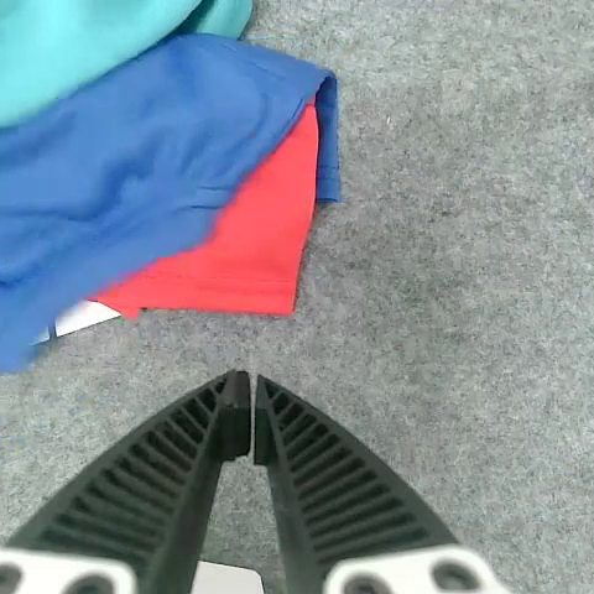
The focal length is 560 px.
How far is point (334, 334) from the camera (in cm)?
26.3
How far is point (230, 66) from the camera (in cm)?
23.8
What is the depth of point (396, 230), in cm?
27.4
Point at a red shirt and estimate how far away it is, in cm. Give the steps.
Position in the image: (250, 241)
Edge pixels: (217, 220), (294, 307)
Span in the image = sqrt((294 - 217)**2 + (307 - 220)**2) = 116 px
Real span ~ 5.3 cm
Distance = focal length * real span / span in the image = 560 * 5.3 / 116 = 25.6 cm
